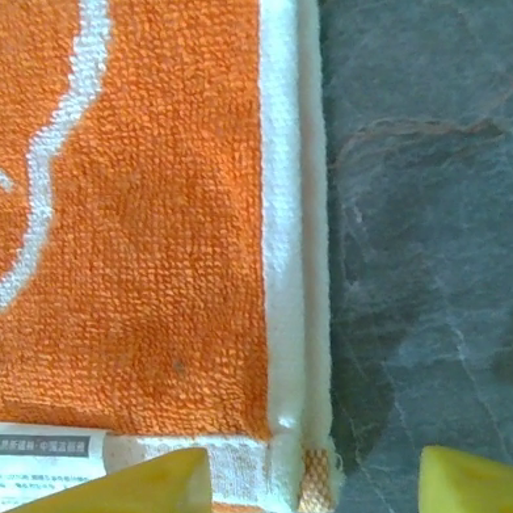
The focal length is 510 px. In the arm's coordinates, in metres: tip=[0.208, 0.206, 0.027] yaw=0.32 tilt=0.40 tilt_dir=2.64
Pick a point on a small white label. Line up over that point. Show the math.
Small white label: at (49, 442)
Spot straight below the gripper: (329, 448)
Offset right in the image ~ -0.058 m
Offset up in the image ~ -0.002 m
Image right, in the arm's axes = (cos(yaw), sin(yaw)) = (cos(0.32), sin(0.32)) = (0.949, 0.315)
Image up, in the arm's axes = (-sin(yaw), cos(yaw)) = (-0.315, 0.949)
Move = offset right * image right + offset up * image up = -0.058 * (0.949, 0.315) + (-0.002) * (-0.315, 0.949) = (-0.054, -0.020) m
Target = tip + move = (0.208, 0.206) + (-0.054, -0.020) = (0.154, 0.186) m
Distance to move = sqrt((-0.054)**2 + (-0.020)**2) = 0.058 m
Already lined up (within 0.02 m)? 0.058 >= 0.02, so no
